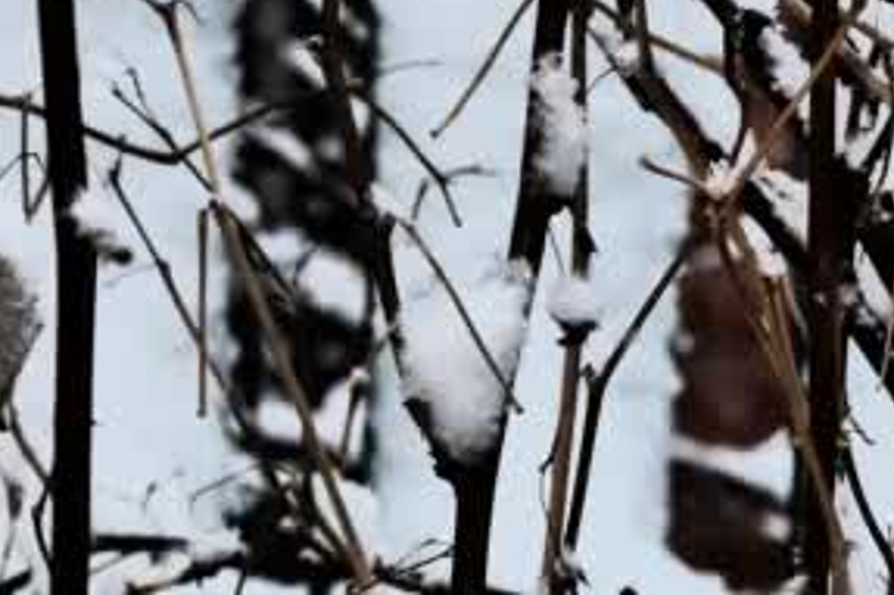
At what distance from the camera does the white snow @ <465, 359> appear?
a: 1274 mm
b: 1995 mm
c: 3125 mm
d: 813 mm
d: 813 mm

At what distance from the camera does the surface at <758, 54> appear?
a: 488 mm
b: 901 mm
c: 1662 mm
b: 901 mm

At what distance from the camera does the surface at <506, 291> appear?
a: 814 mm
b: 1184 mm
a: 814 mm

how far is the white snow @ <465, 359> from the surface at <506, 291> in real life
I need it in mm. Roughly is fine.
19 mm

